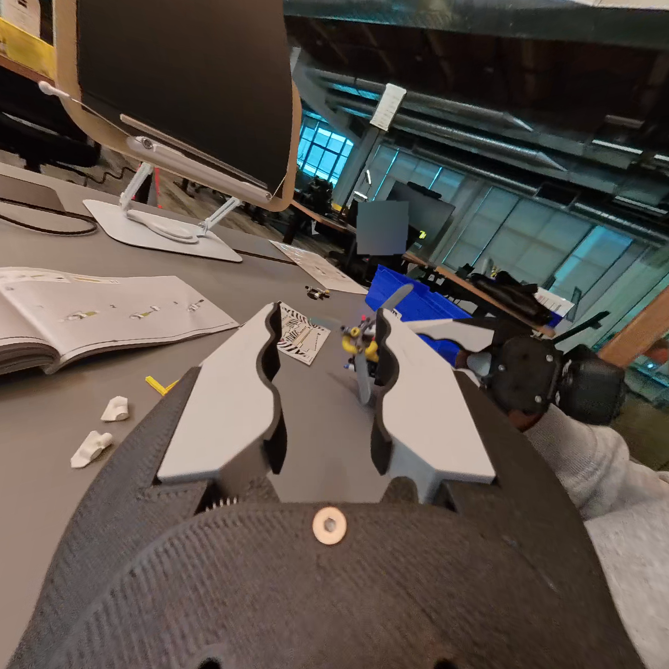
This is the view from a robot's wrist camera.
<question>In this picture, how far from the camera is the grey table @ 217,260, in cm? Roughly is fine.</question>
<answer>52 centimetres</answer>
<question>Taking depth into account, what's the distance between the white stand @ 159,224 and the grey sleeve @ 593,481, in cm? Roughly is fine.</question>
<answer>73 centimetres</answer>
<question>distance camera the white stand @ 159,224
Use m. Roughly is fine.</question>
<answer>0.51 metres</answer>
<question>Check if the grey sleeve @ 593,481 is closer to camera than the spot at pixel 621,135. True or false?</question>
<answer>true</answer>
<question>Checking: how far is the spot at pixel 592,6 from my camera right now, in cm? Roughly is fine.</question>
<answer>180 centimetres</answer>
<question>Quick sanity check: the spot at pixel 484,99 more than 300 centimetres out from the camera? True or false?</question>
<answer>true</answer>
